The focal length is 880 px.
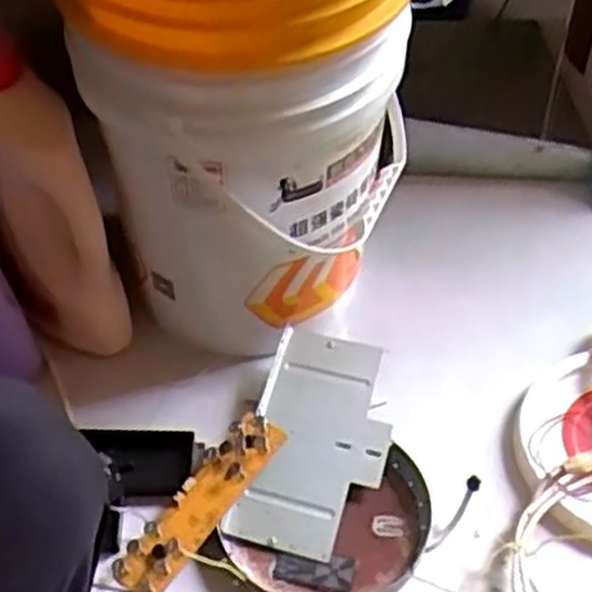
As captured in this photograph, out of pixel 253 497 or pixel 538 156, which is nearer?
pixel 253 497

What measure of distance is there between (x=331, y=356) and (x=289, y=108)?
305mm

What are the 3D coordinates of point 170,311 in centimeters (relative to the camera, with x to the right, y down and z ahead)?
(-13.6, 1.7, 93.8)

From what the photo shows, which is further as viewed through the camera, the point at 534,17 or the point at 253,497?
the point at 534,17

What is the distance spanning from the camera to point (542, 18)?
4.462 ft

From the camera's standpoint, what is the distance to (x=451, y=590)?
31.40 inches

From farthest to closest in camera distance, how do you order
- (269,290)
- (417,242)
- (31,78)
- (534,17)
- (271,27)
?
(534,17) > (417,242) > (269,290) > (31,78) > (271,27)

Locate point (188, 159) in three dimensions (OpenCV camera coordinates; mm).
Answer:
(-93, -116, 759)

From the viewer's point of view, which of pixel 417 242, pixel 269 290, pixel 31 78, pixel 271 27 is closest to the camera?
pixel 271 27

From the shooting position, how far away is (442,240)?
1117 mm

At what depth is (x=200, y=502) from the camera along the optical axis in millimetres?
825

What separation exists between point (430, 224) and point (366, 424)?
0.336 metres

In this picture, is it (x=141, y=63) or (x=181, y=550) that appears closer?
(x=141, y=63)

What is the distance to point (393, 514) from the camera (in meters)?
0.848

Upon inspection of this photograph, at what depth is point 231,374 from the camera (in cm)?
96.3

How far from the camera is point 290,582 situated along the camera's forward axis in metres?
0.796

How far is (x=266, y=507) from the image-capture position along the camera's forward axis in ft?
2.759

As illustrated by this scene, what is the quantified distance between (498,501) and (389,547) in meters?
0.116

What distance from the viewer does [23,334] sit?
90.3 cm

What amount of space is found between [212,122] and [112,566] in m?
0.415

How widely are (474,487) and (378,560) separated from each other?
0.113m

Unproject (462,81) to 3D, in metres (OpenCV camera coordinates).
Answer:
(0.251, -0.323, 1.390)

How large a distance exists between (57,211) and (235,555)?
14.66 inches
